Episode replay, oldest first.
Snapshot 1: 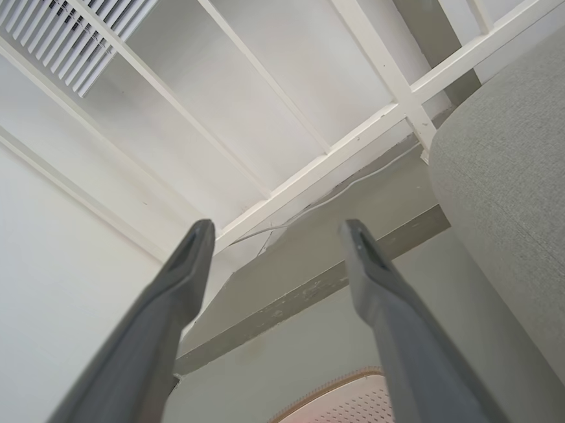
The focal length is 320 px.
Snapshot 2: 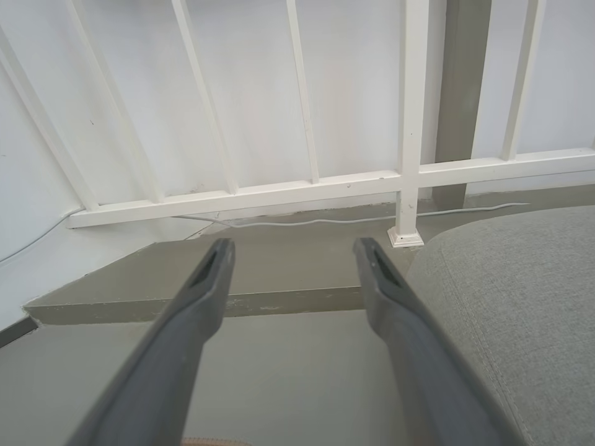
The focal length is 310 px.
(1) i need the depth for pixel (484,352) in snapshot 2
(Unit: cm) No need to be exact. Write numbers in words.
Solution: Twenty-five centimetres.
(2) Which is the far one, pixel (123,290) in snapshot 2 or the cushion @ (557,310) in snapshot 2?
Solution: Pixel (123,290) in snapshot 2.
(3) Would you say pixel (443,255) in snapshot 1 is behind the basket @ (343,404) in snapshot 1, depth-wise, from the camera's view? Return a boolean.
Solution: True
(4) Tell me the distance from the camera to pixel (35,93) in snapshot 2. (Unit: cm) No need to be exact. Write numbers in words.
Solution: Sixty centimetres.
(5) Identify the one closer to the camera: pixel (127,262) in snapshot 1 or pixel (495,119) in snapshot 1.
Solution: Pixel (495,119) in snapshot 1.
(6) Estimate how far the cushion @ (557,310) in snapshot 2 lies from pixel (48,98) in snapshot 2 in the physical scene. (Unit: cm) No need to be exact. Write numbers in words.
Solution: Ninety-two centimetres.
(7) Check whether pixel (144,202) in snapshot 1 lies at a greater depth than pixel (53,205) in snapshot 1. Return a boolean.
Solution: True
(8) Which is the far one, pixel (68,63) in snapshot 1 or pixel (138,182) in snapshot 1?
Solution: Pixel (138,182) in snapshot 1.
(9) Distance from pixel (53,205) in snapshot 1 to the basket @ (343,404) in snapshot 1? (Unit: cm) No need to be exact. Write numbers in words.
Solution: Eighty-three centimetres.
